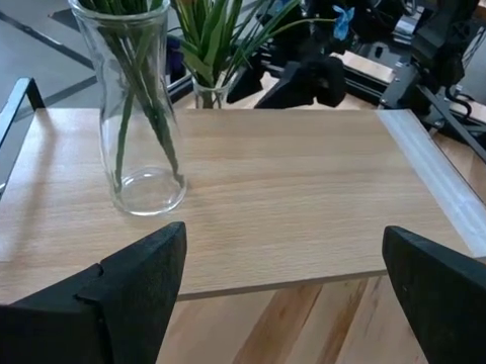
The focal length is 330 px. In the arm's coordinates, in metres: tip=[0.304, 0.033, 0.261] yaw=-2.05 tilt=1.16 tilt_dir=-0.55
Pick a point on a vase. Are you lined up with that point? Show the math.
Vase: pixel (127, 36)
Where the gripper would land if lowered vertically: (245, 359)
Gap right in the image ≈ -0.078 m
Gap up in the image ≈ 0.097 m
Image right, in the arm's axes = (cos(yaw), sin(yaw)) = (cos(-2.05), sin(-2.05)) = (-0.461, -0.887)
Image up, in the arm's axes = (-sin(yaw), cos(yaw)) = (0.887, -0.461)
Move = gap right * image right + gap up * image up = -0.078 * (-0.461, -0.887) + 0.097 * (0.887, -0.461) = (0.122, 0.024) m
Goal = tip + move = (0.304, 0.033) + (0.122, 0.024) = (0.426, 0.057) m
Length of the move = sqrt(0.122^2 + 0.024^2) = 0.124 m
Lined up (within 0.02 m)? 0.124 >= 0.02, so no
